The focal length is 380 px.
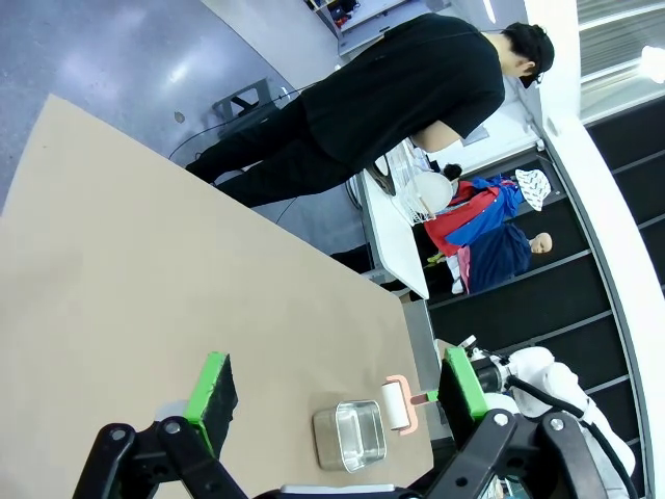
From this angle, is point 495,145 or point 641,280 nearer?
point 641,280

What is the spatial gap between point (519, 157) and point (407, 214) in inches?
121.17

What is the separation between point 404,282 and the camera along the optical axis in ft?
4.874

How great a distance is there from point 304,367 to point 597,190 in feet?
14.153

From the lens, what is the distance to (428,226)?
2131mm

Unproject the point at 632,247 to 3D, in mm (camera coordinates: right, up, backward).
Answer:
(3340, 86, -3243)

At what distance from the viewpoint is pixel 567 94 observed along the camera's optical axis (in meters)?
3.351

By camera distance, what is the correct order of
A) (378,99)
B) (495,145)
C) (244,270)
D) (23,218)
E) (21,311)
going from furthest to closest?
(495,145) > (378,99) > (244,270) > (23,218) > (21,311)

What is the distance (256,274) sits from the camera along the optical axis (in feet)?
2.046

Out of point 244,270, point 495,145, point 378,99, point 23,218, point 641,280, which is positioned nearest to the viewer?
point 23,218

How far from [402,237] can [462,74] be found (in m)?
0.856

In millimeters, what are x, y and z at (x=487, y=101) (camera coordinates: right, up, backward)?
(447, 440, -954)

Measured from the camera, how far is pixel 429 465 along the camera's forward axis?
101.7 centimetres

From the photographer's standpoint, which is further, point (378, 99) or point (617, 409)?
point (617, 409)

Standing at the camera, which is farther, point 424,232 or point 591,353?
point 591,353

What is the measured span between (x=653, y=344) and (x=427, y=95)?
4.060 m

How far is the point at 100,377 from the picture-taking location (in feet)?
1.053

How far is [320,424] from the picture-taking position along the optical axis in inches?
23.49

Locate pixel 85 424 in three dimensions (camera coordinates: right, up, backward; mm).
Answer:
(-237, -163, -284)

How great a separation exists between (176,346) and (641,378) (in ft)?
14.989

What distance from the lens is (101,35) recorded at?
149.0cm

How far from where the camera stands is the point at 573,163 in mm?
3679

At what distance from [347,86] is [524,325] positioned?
12.808 feet
